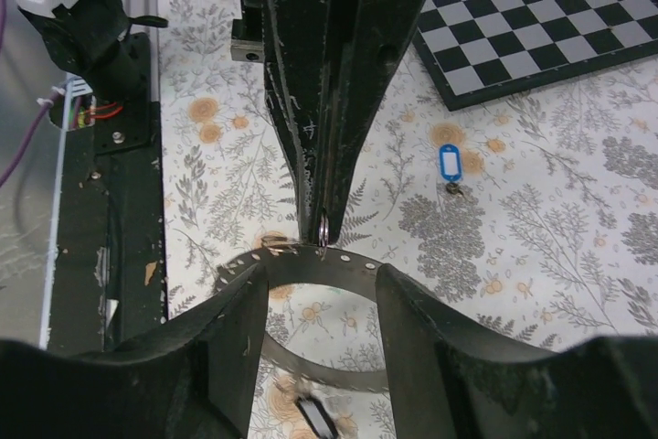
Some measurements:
1. Compute the distance along the gripper's forward axis from the finger tips to the blue-tagged key @ x=450, y=151. Answer in centimetres. Reply in plain English.
Looking down the gripper's axis, the fingertips are behind the blue-tagged key @ x=450, y=151 by 26.8 cm.
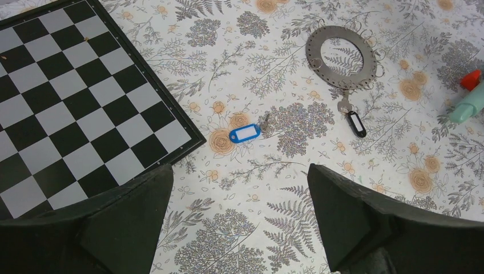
2. Compute the distance along the gripper's forward axis from the finger tips to the chequered board @ x=93, y=124. Answer in centimetres. Reply in plain English.
Looking down the gripper's axis, the fingertips are behind the chequered board @ x=93, y=124 by 13.9 cm.
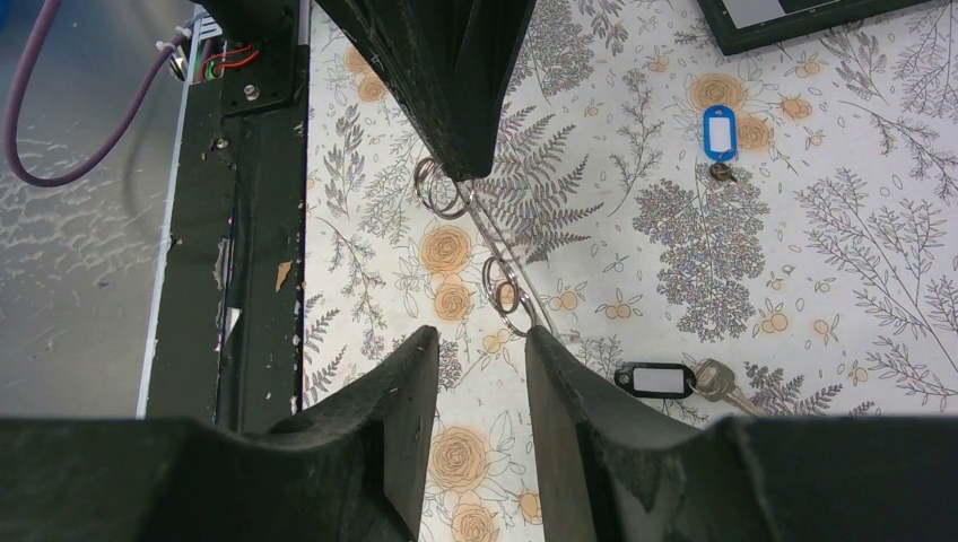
3. Compute the distance along the gripper's forward axis from the finger tips to the black tag @ x=656, y=381. Answer in centimetres. Reply in plain English.
Looking down the gripper's axis, the fingertips are behind the black tag @ x=656, y=381 by 6.4 cm.
